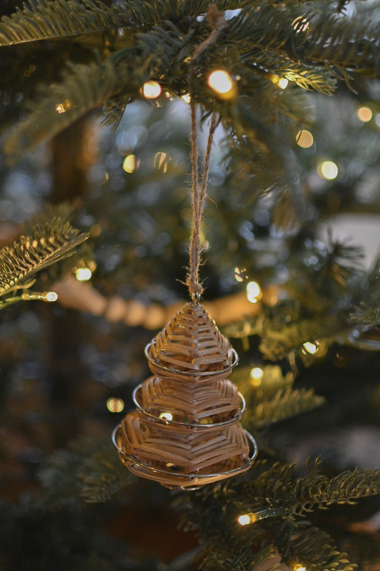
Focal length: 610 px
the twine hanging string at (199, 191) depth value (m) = 0.35
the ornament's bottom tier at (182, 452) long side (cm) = 8
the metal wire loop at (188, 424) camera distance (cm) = 33
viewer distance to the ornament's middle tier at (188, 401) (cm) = 33
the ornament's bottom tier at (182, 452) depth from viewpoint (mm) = 330
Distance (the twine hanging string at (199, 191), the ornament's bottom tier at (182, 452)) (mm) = 146
